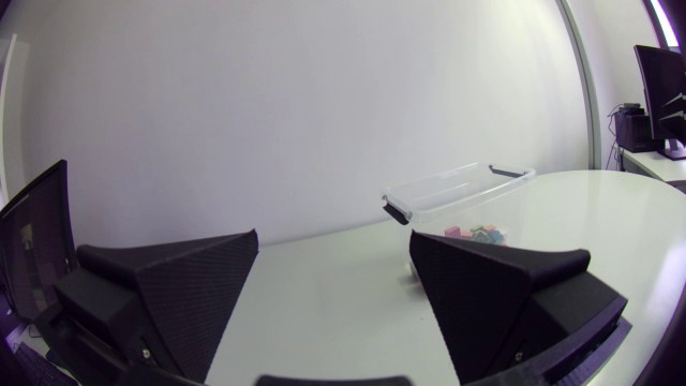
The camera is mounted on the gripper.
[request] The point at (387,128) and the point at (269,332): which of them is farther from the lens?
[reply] The point at (387,128).
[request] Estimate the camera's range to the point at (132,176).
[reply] Approximately 28.5 inches.
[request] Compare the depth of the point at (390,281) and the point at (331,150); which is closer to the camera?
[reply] The point at (390,281).
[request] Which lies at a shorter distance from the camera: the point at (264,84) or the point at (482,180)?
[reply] The point at (482,180).
